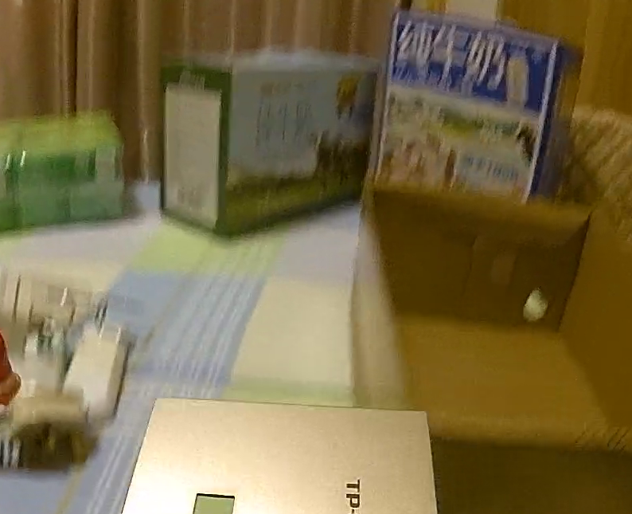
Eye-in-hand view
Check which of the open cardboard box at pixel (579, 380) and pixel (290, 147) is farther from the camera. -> pixel (290, 147)
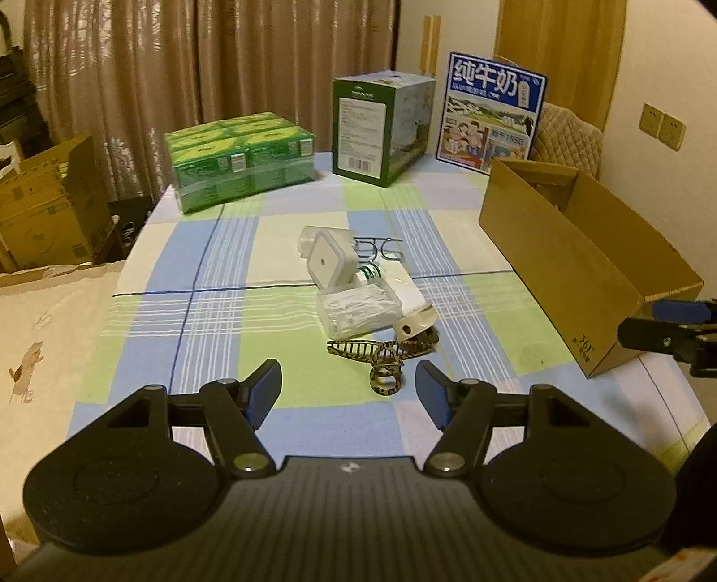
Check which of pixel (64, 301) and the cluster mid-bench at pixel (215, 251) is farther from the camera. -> pixel (64, 301)
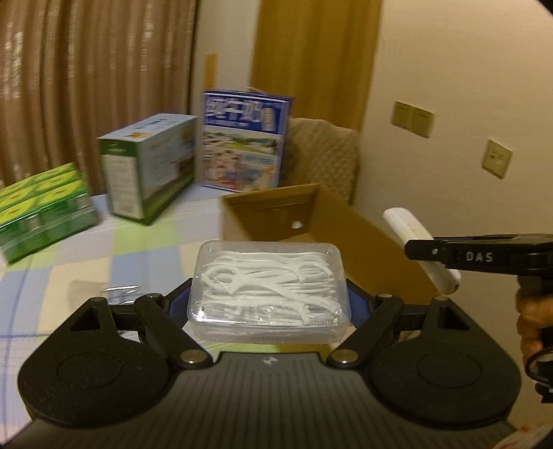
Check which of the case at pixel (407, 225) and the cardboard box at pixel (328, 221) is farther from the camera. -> the cardboard box
